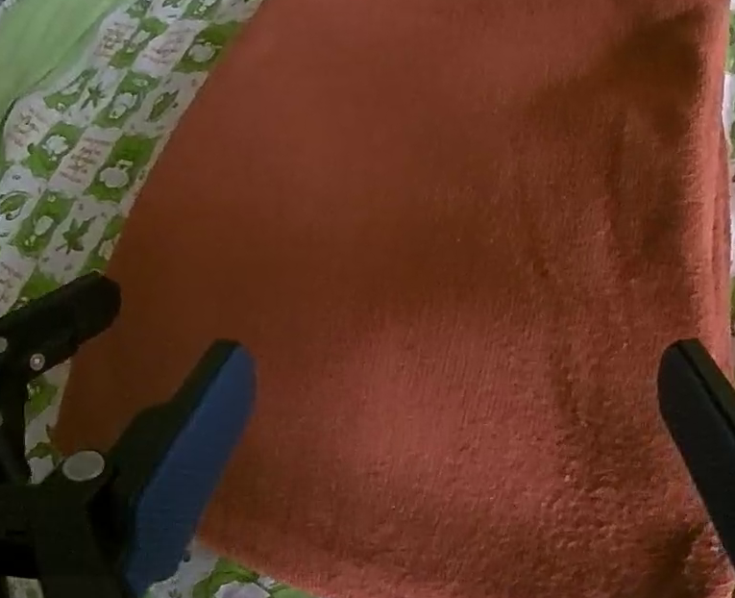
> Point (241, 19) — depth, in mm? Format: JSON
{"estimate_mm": 327}
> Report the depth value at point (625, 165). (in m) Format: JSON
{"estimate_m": 0.166}
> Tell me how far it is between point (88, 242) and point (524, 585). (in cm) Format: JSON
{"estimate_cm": 26.2}
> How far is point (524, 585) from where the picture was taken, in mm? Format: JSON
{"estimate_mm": 134}
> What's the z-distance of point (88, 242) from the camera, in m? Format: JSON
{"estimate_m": 0.291}
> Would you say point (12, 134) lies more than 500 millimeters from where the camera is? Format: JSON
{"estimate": false}
